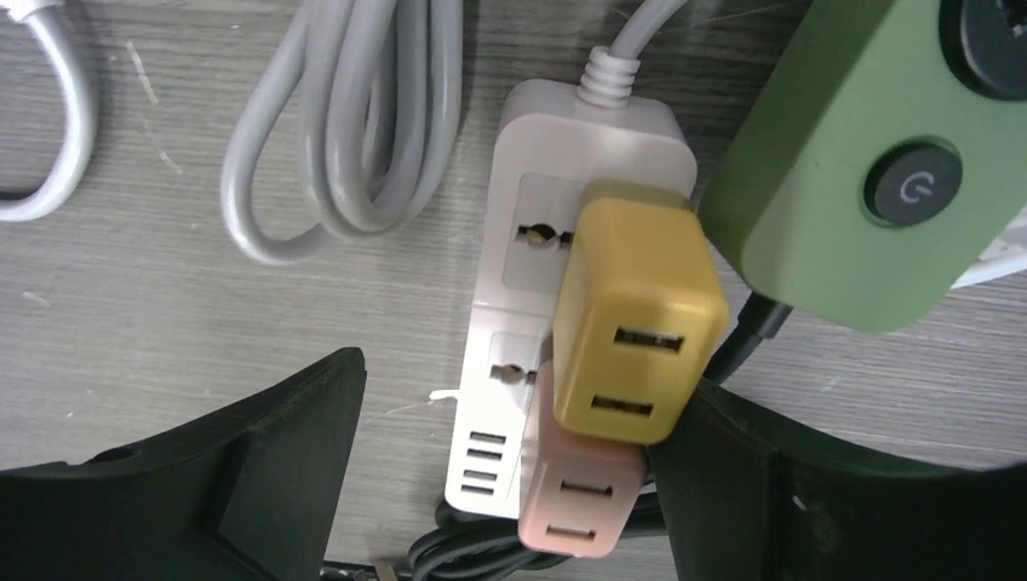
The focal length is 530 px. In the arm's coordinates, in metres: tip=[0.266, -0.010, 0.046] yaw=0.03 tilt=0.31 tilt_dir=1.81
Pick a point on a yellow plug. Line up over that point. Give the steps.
Yellow plug: at (640, 321)
Where the gripper would land: (498, 344)
Error right in the image ~ 0.030 m
Error up in the image ~ 0.041 m
Image right, in the arm's axes = (cos(yaw), sin(yaw)) = (cos(0.03), sin(0.03)) = (1.000, 0.030)
Image up, in the arm's axes = (-sin(yaw), cos(yaw)) = (-0.030, 1.000)
Move = error right * image right + error up * image up = 0.030 * (1.000, 0.030) + 0.041 * (-0.030, 1.000) = (0.029, 0.042) m
New position = tip + move = (0.266, -0.010) + (0.029, 0.042) = (0.295, 0.032) m
Length of the move = sqrt(0.029**2 + 0.042**2) = 0.051 m
Already lined up (within 0.02 m)? 0.051 >= 0.02, so no
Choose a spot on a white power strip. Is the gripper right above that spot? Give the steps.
White power strip: at (572, 142)
Where the gripper would land: (498, 344)
Error right in the image ~ 0.018 m
Error up in the image ~ 0.061 m
Image right, in the arm's axes = (cos(yaw), sin(yaw)) = (cos(0.03), sin(0.03)) = (1.000, 0.030)
Image up, in the arm's axes = (-sin(yaw), cos(yaw)) = (-0.030, 1.000)
Move = error right * image right + error up * image up = 0.018 * (1.000, 0.030) + 0.061 * (-0.030, 1.000) = (0.016, 0.062) m
New position = tip + move = (0.266, -0.010) + (0.016, 0.062) = (0.282, 0.052) m
Length of the move = sqrt(0.016**2 + 0.062**2) = 0.064 m
Lined up (within 0.02 m)? 0.064 >= 0.02, so no
